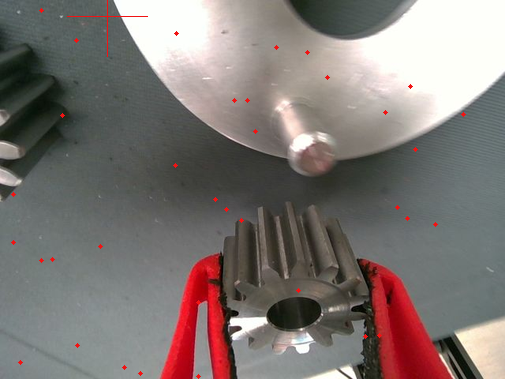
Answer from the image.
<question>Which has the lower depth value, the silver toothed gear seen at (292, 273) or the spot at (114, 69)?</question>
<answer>silver toothed gear seen at (292, 273)</answer>
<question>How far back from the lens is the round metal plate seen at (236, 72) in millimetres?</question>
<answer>98</answer>
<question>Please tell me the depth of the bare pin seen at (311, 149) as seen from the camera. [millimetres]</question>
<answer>89</answer>
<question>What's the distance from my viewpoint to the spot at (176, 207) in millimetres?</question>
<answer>137</answer>
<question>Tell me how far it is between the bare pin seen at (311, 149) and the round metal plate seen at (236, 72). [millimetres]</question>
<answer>35</answer>
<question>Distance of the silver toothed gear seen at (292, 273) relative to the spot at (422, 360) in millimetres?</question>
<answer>33</answer>
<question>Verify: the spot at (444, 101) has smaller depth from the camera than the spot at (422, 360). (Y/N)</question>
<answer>N.</answer>
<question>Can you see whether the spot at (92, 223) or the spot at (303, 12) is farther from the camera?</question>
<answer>spot at (92, 223)</answer>
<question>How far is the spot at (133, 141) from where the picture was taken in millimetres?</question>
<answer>115</answer>
